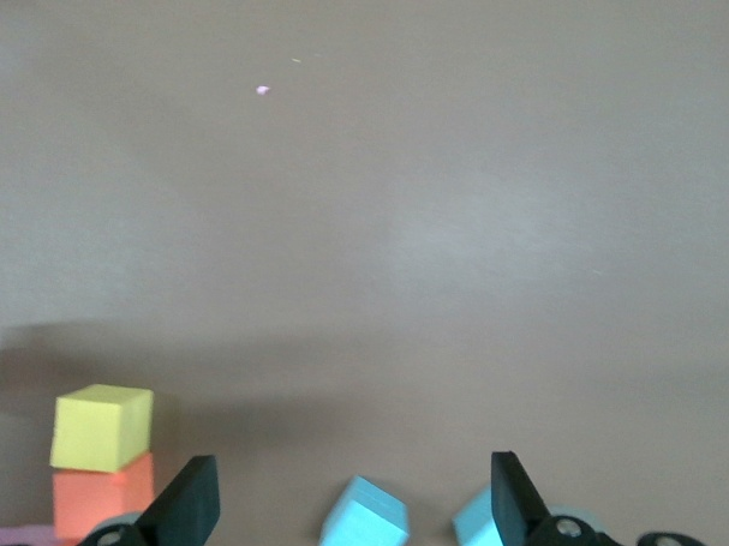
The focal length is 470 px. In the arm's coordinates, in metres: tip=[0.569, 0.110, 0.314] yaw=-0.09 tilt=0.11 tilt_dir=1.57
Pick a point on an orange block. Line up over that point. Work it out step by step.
Orange block: pixel (87, 497)
Spot straight below the gripper: (376, 345)
Offset right in the picture ≈ -0.263 m
Offset up in the picture ≈ -0.128 m
Picture right, in the arm's axes = (cos(yaw), sin(yaw)) = (cos(-0.09), sin(-0.09)) = (0.996, -0.090)
Picture up, in the arm's axes = (-sin(yaw), cos(yaw)) = (0.090, 0.996)
Move = offset right × picture right + offset up × picture up = -0.263 × (0.996, -0.090) + (-0.128) × (0.090, 0.996) = (-0.273, -0.104) m
Goal = tip + move = (0.569, 0.110) + (-0.273, -0.104) = (0.296, 0.006) m
Length of the move = √((-0.273)² + (-0.104)²) = 0.292 m
Lined up already (within 0.02 m)? 0.292 ≥ 0.02, so no
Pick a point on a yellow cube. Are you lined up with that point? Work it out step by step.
Yellow cube: pixel (102, 426)
Spot straight below the gripper: (376, 345)
Offset right in the picture ≈ -0.247 m
Offset up in the picture ≈ -0.063 m
Picture right, in the arm's axes = (cos(yaw), sin(yaw)) = (cos(-0.09), sin(-0.09)) = (0.996, -0.090)
Picture up, in the arm's axes = (-sin(yaw), cos(yaw)) = (0.090, 0.996)
Move = offset right × picture right + offset up × picture up = -0.247 × (0.996, -0.090) + (-0.063) × (0.090, 0.996) = (-0.252, -0.041) m
Goal = tip + move = (0.569, 0.110) + (-0.252, -0.041) = (0.317, 0.069) m
Length of the move = √((-0.252)² + (-0.041)²) = 0.255 m
Lined up (within 0.02 m)? 0.255 ≥ 0.02, so no
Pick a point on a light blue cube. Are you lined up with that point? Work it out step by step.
Light blue cube: pixel (364, 534)
Spot straight below the gripper: (376, 345)
Offset right in the picture ≈ -0.012 m
Offset up in the picture ≈ -0.168 m
Picture right, in the arm's axes = (cos(yaw), sin(yaw)) = (cos(-0.09), sin(-0.09)) = (0.996, -0.090)
Picture up, in the arm's axes = (-sin(yaw), cos(yaw)) = (0.090, 0.996)
Move = offset right × picture right + offset up × picture up = -0.012 × (0.996, -0.090) + (-0.168) × (0.090, 0.996) = (-0.027, -0.166) m
Goal = tip + move = (0.569, 0.110) + (-0.027, -0.166) = (0.542, -0.056) m
Length of the move = √((-0.027)² + (-0.166)²) = 0.168 m
Lined up (within 0.02 m)? 0.168 ≥ 0.02, so no
